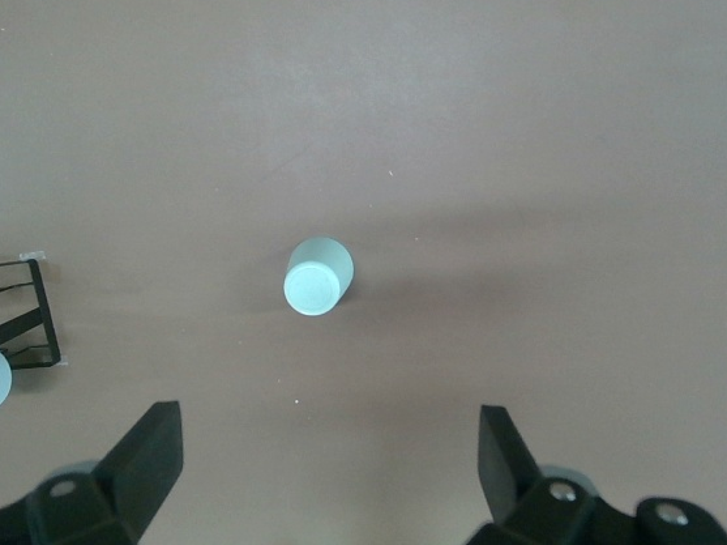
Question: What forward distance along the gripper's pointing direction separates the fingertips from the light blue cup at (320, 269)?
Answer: 33.9 centimeters

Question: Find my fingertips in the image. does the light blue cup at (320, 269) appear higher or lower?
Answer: higher

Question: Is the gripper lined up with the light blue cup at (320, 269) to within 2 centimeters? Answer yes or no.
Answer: no

